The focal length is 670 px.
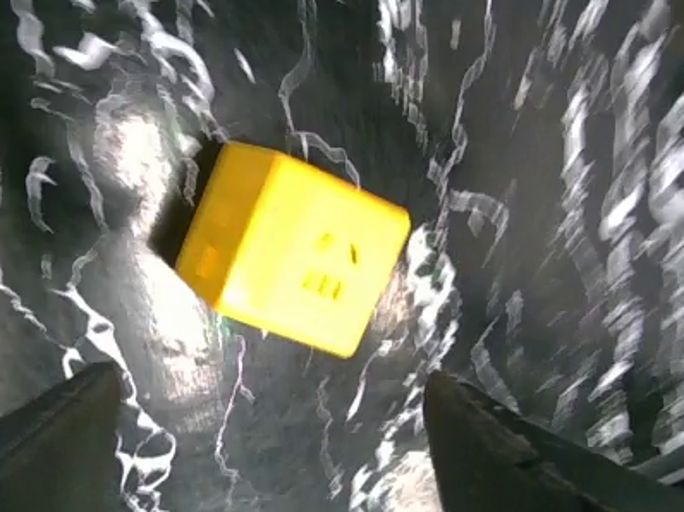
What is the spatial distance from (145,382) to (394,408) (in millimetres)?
133

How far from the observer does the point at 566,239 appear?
37.8cm

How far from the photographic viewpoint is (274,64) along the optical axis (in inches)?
10.96

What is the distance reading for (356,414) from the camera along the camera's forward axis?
0.337m

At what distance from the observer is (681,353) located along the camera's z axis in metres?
0.451

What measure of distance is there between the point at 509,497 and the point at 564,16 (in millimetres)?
301

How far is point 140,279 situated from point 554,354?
0.245 meters

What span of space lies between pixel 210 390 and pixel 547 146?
0.210 meters

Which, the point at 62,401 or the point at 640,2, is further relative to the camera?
the point at 640,2

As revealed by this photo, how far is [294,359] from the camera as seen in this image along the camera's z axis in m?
0.313

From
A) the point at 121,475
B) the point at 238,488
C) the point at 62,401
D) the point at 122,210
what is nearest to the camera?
the point at 62,401

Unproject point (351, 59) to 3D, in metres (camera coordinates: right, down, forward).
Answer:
(0.003, -0.084, 0.294)

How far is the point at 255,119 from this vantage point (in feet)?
0.916

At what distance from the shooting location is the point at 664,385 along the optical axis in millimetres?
450

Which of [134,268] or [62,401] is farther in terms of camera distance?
[134,268]

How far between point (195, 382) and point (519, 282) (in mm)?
183

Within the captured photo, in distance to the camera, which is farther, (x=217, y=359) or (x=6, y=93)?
(x=217, y=359)

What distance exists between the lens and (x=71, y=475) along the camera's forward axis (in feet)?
0.361

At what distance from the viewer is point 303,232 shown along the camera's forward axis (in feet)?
0.768

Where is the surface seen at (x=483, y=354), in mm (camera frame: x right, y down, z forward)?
(76, 54, 369)

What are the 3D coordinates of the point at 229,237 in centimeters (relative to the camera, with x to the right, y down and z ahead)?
(-4.0, -0.6, 23.5)

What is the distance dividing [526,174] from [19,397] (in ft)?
0.863

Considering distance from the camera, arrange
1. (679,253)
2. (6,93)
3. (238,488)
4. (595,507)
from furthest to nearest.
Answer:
(679,253), (238,488), (6,93), (595,507)
